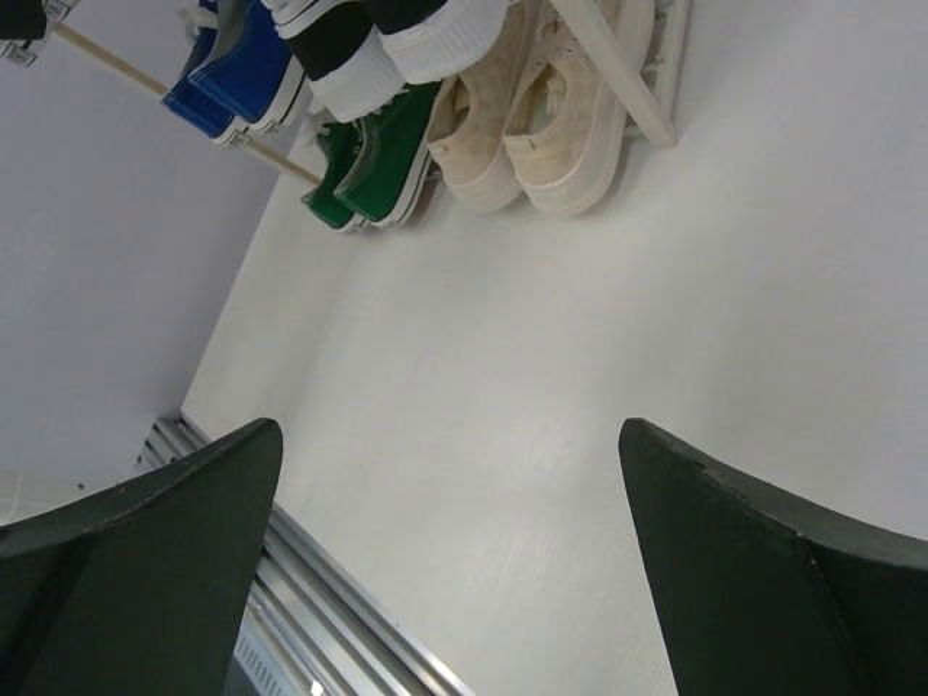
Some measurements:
The black sneaker near 432,39, left or right of the fingertips, and how much? Answer: Left 1.4 cm
Project the fingertip-to-black sneaker near 432,39 vector onto the approach axis: how long is it? Answer: Roughly 27.3 cm
